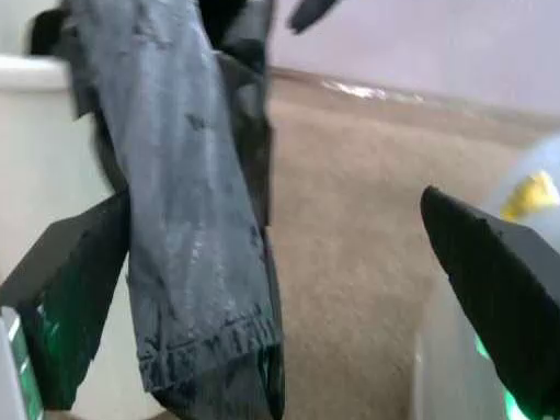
direct distance pixel (x=553, y=118)–pixel (x=526, y=20) (cm): 20.5
pixel (x=553, y=118) depth value (cm): 90.2
nearer to lens (pixel (x=123, y=116) / pixel (x=526, y=20)): pixel (x=123, y=116)
pixel (x=358, y=190) z distance from camera (cm): 64.0
depth of pixel (x=338, y=67) (cm): 95.6
pixel (x=58, y=156) distance from lens (cm): 19.2
distance from camera to pixel (x=477, y=249) (cm): 10.1
